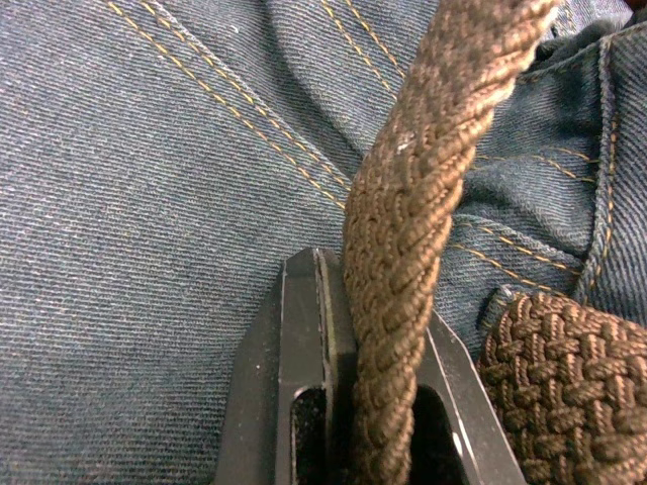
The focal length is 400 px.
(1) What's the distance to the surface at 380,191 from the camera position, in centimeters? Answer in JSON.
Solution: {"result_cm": 6.2}
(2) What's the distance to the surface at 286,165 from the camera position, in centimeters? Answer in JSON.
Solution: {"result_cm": 10.1}
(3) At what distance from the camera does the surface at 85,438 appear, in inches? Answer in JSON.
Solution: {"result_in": 2.9}
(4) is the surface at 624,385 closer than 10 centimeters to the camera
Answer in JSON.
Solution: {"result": true}
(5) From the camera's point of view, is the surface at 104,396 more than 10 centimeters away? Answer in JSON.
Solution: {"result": false}
